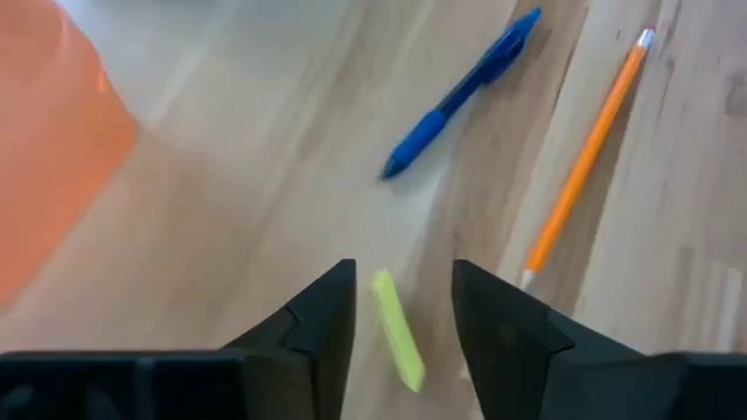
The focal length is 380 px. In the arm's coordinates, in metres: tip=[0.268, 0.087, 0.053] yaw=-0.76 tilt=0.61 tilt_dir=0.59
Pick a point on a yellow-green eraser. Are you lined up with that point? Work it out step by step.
Yellow-green eraser: at (409, 361)
Where the gripper would land if lowered vertically: (376, 290)
Error right in the picture ≈ 0.015 m
Error up in the picture ≈ -0.032 m
Picture right, in the arm's axes = (cos(yaw), sin(yaw)) = (cos(-0.76), sin(-0.76)) = (0.725, -0.689)
Picture up, in the arm's axes = (-sin(yaw), cos(yaw)) = (0.689, 0.725)
Move = error right * picture right + error up * picture up = 0.015 * (0.725, -0.689) + (-0.032) * (0.689, 0.725) = (-0.011, -0.034) m
Target = tip + move = (0.268, 0.087) + (-0.011, -0.034) = (0.257, 0.053) m
Distance to move = sqrt((-0.011)^2 + (-0.034)^2) = 0.036 m
Lined up (within 0.02 m)? 0.036 >= 0.02, so no
